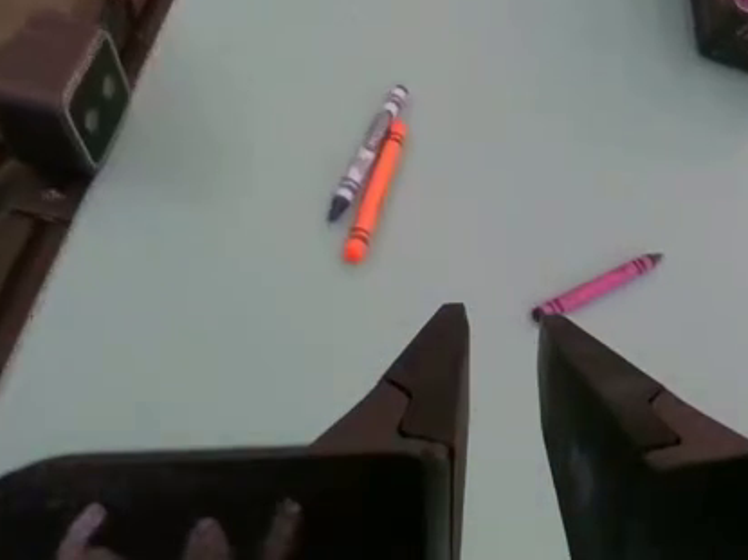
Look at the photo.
### Which way must you shift to be aligned with the purple crayon: left or right?
right

